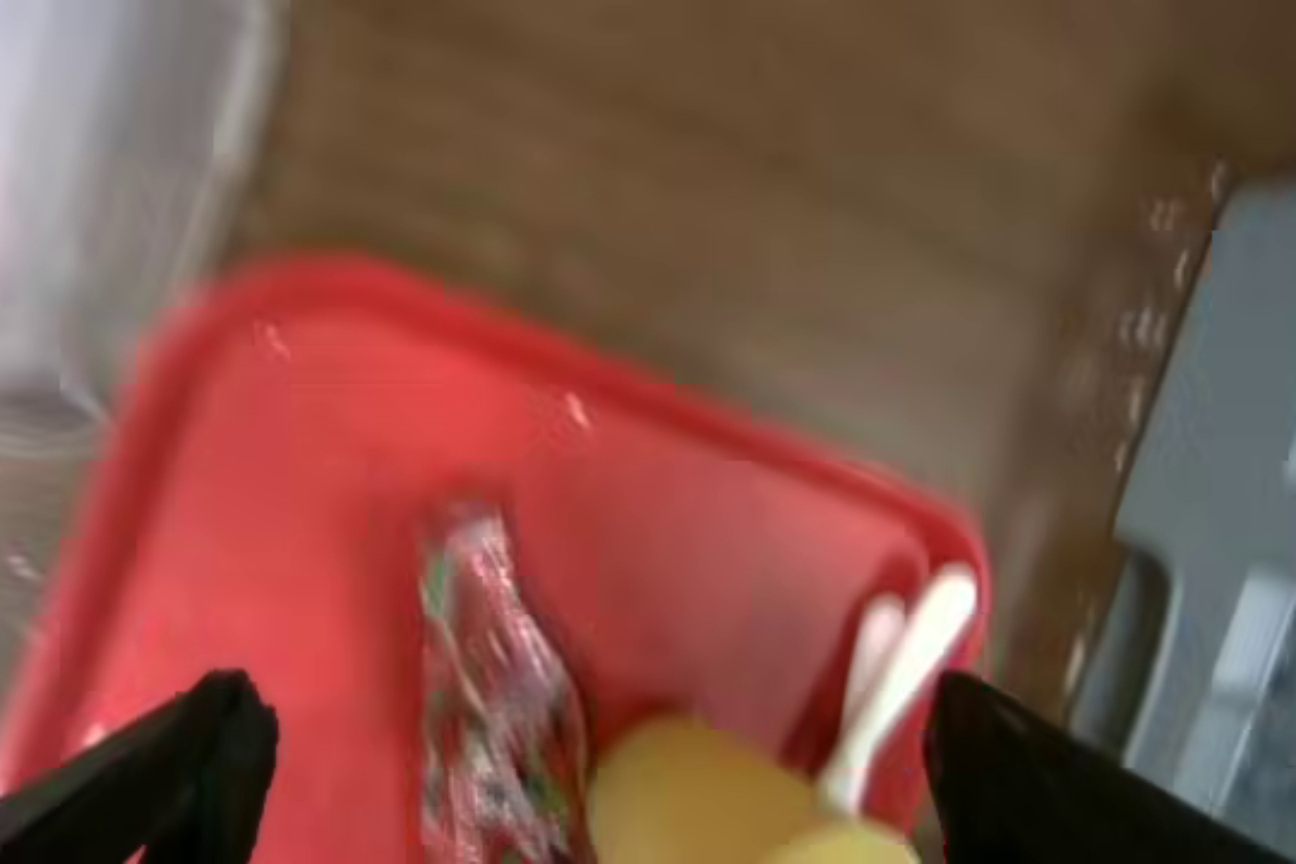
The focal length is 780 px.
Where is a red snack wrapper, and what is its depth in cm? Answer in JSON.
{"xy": [490, 673], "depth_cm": 23.8}
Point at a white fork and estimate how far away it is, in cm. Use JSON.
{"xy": [898, 673], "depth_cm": 28.2}
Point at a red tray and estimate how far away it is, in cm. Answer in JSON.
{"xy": [313, 483], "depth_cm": 21.1}
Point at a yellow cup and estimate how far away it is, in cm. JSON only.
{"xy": [718, 793], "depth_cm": 21.5}
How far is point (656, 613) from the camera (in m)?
0.258
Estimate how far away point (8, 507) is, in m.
0.186
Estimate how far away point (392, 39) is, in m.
0.205
